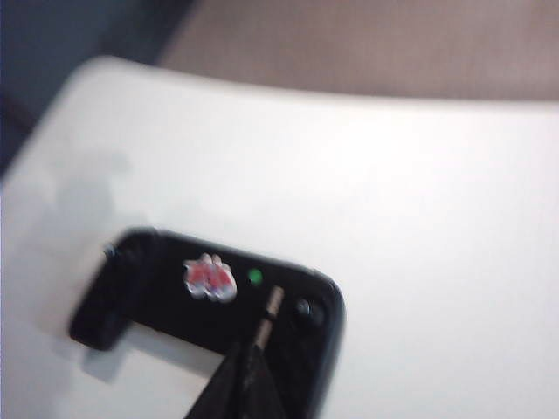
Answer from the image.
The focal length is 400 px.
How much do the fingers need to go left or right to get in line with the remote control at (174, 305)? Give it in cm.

left 8.4 centimetres

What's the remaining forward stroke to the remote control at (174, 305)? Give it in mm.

170 millimetres

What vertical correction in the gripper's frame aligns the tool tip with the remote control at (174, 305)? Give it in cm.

down 15.5 centimetres

